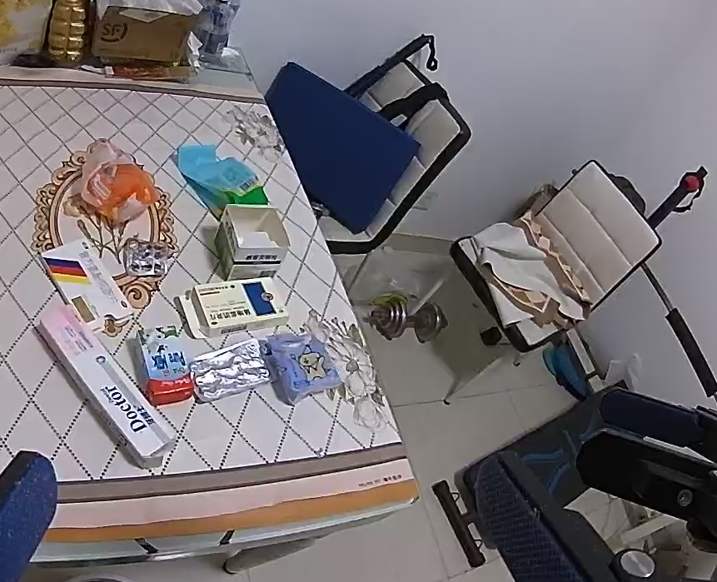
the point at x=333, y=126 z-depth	1.341 meters.
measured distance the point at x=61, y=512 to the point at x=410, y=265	1.801 meters.
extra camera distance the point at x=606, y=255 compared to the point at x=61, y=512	1.297 meters.
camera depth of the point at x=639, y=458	0.140 meters.
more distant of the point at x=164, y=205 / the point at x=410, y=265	The point at x=410, y=265.
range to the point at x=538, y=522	0.091 meters.
